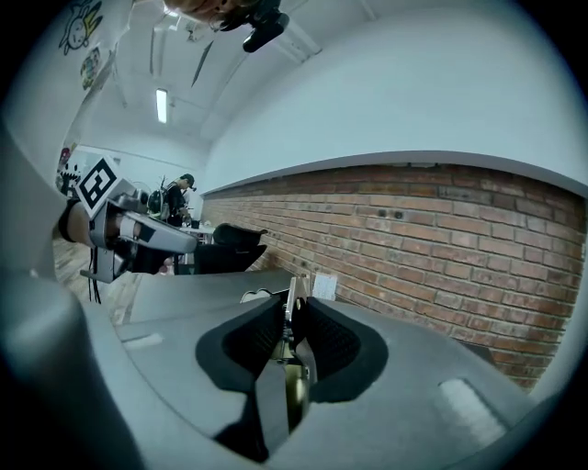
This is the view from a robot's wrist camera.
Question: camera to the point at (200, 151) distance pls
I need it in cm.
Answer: ~311 cm.

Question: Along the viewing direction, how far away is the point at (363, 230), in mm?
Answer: ~610 mm.

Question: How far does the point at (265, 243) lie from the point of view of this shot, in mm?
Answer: ~1146 mm.

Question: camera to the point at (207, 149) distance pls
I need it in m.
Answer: ~3.21 m.

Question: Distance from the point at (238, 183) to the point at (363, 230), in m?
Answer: ~1.43 m.

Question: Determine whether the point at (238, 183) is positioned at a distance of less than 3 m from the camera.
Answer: Yes.

